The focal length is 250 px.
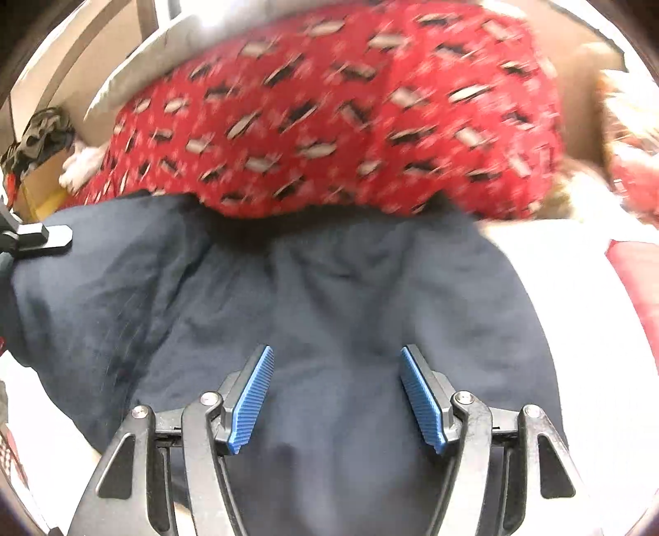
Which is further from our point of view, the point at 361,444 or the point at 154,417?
the point at 361,444

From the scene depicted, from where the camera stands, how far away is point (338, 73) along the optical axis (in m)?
0.214

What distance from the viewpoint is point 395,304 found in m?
0.147

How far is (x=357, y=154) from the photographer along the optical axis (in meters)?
0.285

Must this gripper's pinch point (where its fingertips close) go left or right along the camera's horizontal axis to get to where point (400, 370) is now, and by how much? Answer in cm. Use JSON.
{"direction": "right", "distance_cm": 3.2}

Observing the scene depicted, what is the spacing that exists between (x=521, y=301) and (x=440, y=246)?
2.76 inches

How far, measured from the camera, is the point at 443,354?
118 mm

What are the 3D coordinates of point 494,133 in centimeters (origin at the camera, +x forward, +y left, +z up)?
(22.9, -20.0, 18.0)

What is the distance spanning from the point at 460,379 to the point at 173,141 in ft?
1.399

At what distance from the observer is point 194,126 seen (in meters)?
0.263

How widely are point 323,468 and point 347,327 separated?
0.082m

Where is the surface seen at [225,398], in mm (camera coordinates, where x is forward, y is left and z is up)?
(77, 39, -43)

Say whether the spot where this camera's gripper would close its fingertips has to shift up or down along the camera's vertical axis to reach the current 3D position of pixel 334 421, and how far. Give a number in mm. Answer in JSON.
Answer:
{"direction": "down", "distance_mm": 33}

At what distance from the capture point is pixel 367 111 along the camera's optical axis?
24.4 centimetres

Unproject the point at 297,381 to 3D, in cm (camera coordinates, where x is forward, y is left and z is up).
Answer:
(12.9, 2.0, -5.6)

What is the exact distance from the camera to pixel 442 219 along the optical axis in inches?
7.59

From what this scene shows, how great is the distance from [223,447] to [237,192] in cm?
34.7

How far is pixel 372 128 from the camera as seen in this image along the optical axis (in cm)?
25.9

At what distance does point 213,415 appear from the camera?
0.068 meters

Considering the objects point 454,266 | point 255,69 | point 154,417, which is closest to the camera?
point 154,417

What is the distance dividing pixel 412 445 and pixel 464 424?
40mm

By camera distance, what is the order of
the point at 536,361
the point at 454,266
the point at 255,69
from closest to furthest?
the point at 536,361 → the point at 454,266 → the point at 255,69

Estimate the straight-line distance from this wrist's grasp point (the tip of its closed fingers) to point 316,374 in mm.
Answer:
19

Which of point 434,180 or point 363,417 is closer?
point 363,417

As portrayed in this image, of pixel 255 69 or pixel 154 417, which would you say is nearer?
pixel 154 417

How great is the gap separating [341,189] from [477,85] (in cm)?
22.9

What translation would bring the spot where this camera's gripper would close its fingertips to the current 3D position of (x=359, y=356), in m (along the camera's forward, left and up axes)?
(0.004, -0.013, -0.006)
